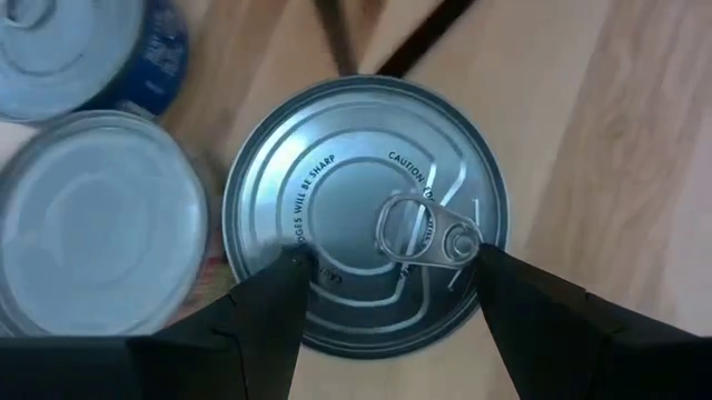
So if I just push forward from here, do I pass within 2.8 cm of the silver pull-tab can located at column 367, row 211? Yes.
